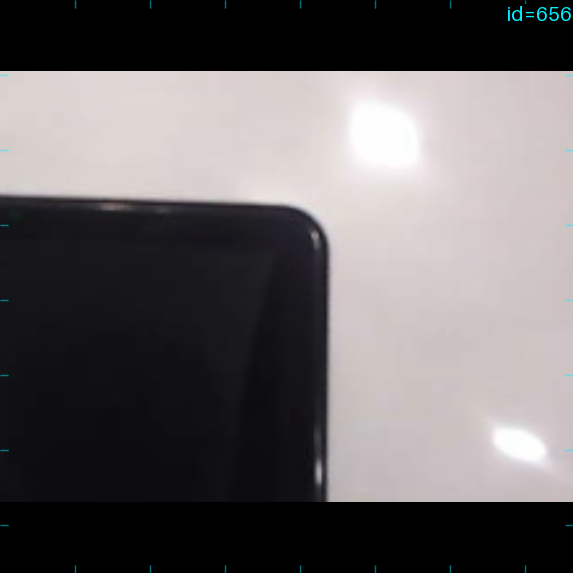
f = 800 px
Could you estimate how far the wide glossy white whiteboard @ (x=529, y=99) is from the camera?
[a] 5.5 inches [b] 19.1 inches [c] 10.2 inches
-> a
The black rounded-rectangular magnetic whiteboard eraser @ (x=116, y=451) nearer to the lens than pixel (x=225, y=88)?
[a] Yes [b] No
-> a
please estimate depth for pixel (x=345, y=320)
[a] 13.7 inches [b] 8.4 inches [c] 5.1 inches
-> c
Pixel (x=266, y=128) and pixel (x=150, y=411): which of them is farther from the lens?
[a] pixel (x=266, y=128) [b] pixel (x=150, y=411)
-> a
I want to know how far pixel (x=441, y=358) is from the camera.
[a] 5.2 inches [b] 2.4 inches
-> a
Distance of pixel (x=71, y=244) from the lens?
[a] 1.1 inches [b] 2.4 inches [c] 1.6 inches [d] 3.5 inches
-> d
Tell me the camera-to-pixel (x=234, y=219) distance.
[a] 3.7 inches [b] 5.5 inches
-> a
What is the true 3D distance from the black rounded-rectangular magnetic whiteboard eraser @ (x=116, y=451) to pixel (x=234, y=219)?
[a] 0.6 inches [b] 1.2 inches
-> b
